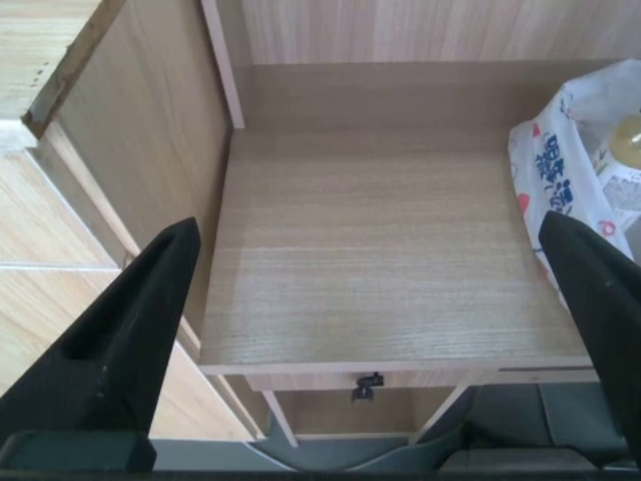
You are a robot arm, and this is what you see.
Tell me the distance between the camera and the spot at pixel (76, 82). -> 27.3 cm
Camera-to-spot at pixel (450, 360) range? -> 42.2 cm
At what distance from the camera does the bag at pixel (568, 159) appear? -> 44.9 cm
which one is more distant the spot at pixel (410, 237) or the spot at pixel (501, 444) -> the spot at pixel (501, 444)
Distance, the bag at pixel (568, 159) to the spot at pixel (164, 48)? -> 40.9 cm
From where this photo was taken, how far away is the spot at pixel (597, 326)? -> 10.2 cm
